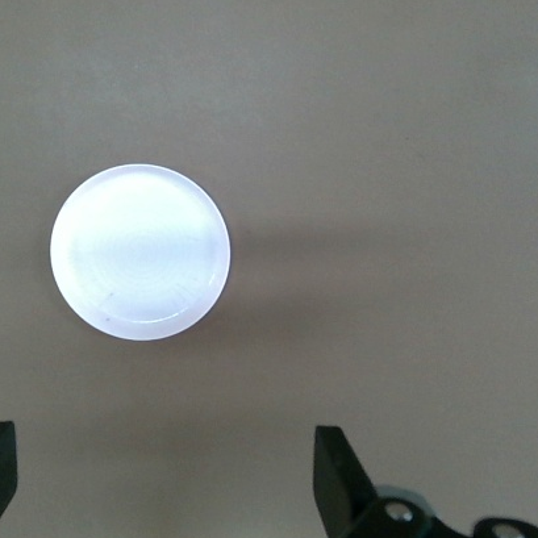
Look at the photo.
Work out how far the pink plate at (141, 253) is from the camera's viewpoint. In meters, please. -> Looking through the camera, the pink plate at (141, 253) is about 0.542 meters away.
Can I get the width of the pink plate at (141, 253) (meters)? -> The pink plate at (141, 253) is roughly 0.187 meters across.
